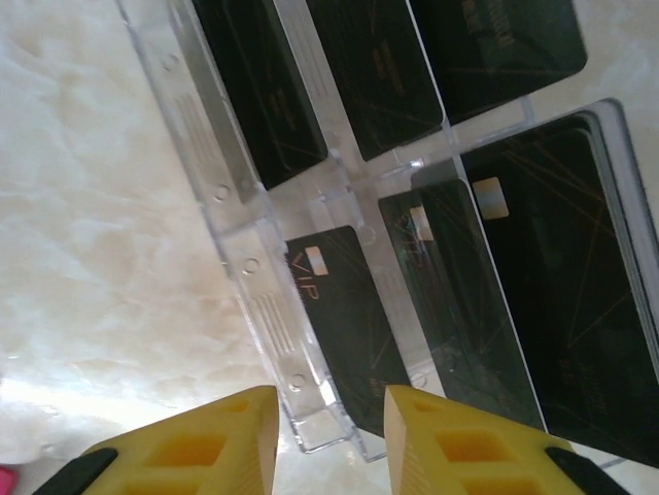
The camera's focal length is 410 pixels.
- depth reading for the card marked VIP near (344, 330): 6 in.
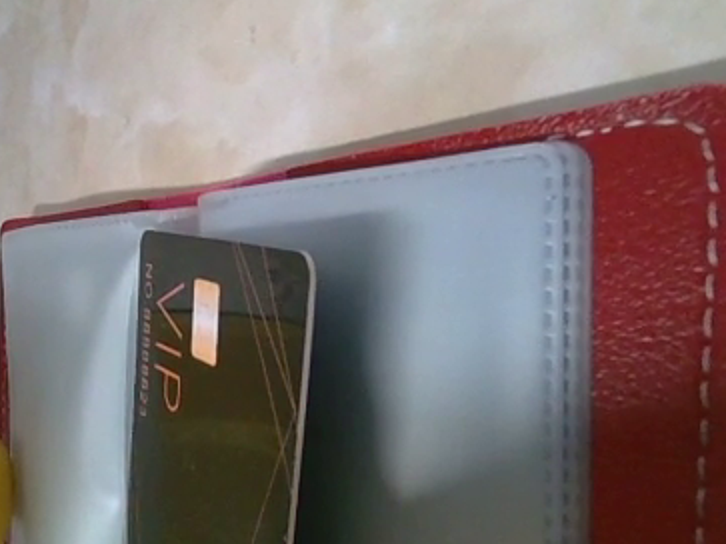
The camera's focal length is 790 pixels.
- depth reading for the black card near (225, 421): 4 in.
